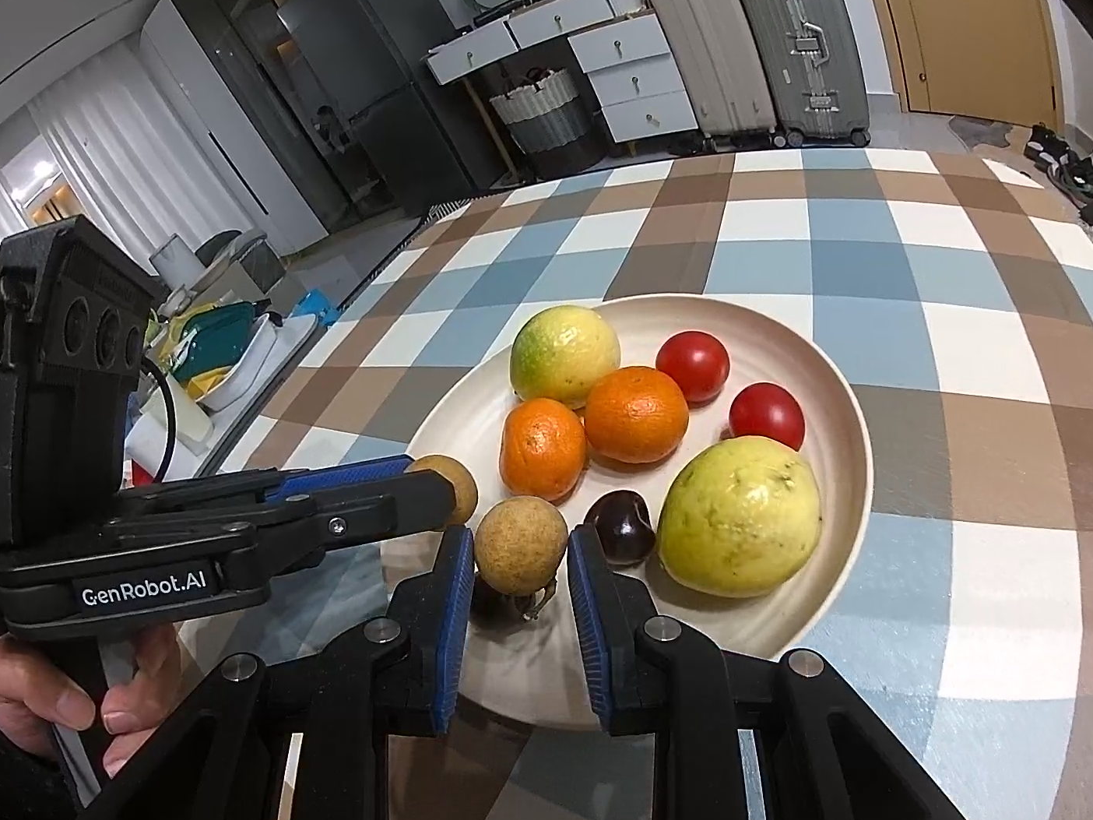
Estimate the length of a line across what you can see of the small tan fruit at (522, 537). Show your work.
Actual size ≈ 2.7 cm
Edges: (498, 591), (539, 499)
Apparent size = √((539 − 498)² + (591 − 499)²) = 101 px
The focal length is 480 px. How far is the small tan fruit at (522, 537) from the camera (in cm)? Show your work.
Distance from the camera = focal length × actual size ÷ apparent size = 480 × 2.7 ÷ 101 = 12.8 cm
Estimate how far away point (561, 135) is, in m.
1.679
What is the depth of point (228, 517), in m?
0.100
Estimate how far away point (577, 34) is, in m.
1.303
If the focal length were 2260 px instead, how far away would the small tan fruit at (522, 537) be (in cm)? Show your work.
Distance from the camera = focal length × actual size ÷ apparent size = 2260 × 2.7 ÷ 101 = 60.4 cm
